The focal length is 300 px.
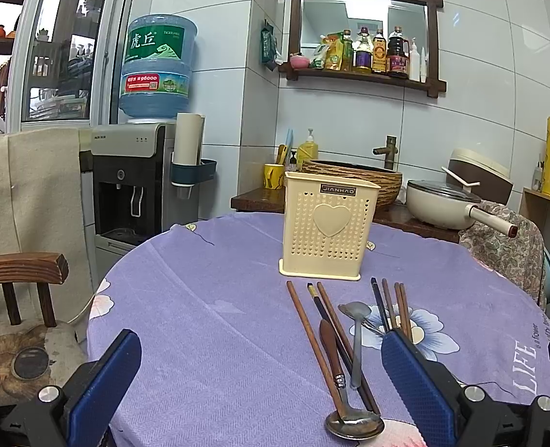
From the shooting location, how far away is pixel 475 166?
948 mm

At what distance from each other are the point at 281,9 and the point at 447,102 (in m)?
0.888

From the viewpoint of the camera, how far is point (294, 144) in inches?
54.51

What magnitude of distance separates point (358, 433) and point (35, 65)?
1.276 metres

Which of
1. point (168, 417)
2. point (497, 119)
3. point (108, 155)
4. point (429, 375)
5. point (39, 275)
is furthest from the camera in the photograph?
point (497, 119)

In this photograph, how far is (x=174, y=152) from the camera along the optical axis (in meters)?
0.890

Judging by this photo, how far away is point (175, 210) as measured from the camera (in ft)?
3.254

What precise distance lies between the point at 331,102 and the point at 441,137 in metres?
0.536

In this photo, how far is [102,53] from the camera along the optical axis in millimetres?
877

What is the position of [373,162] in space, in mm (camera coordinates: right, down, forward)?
(452, -285, 1301)

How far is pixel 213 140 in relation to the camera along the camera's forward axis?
107.5 centimetres

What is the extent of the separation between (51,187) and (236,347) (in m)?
0.894

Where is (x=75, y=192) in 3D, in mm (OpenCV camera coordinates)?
(-704, -122, 884)

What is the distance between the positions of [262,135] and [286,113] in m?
0.225

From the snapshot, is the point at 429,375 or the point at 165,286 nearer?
the point at 429,375

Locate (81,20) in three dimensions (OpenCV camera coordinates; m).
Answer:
(-0.751, -0.838, 0.794)

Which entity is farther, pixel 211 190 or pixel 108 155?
pixel 211 190

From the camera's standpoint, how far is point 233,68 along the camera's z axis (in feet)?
3.227

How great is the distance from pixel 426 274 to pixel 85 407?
550 millimetres

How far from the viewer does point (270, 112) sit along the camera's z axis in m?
1.291

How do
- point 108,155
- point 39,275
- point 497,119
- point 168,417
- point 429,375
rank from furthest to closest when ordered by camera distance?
point 497,119 > point 108,155 > point 39,275 > point 168,417 > point 429,375

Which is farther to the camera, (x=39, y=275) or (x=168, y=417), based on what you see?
(x=39, y=275)

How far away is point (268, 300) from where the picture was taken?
380mm
